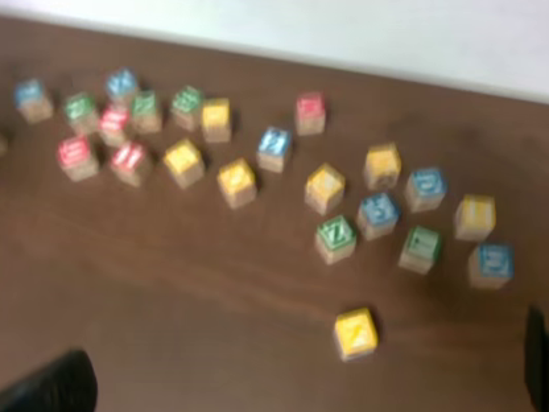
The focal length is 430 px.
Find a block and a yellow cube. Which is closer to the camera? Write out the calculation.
Block: pixel (354, 330), depth ~ 38.0 cm
Yellow cube: pixel (380, 172), depth ~ 46.4 cm
Depths: 38.0 < 46.4
Answer: block
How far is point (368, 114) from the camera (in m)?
0.541
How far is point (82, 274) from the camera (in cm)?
44.1
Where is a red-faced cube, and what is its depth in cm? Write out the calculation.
Position in the image: (128, 164)
Opposite edges: (119, 150), (146, 177)
Size in the image = sqrt((146 - 119)**2 + (177 - 150)**2) = 38 px
Physical size ~ 4.1 cm
Depth = focal length * physical size / size in the image = 430 * 4.1 / 38 = 46.4 cm
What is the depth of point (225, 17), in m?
0.561
